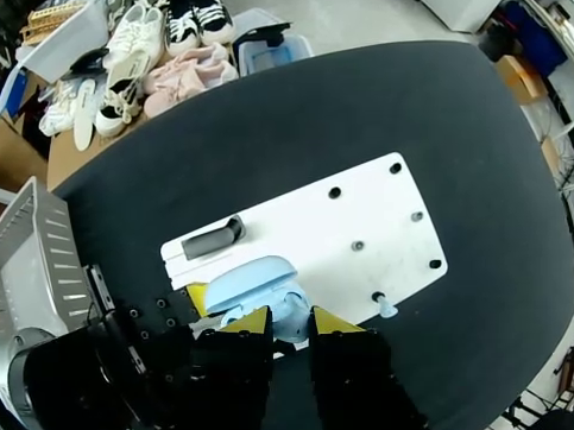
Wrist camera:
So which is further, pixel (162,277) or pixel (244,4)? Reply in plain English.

It's pixel (244,4).

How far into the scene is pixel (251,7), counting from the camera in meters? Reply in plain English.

Looks like 1.28 m.

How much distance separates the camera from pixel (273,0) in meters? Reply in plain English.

The camera is 1.30 m from pixel (273,0).

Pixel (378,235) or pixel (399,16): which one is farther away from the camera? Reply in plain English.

Pixel (399,16), I'd say.

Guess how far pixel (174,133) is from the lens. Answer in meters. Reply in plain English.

About 0.29 m.

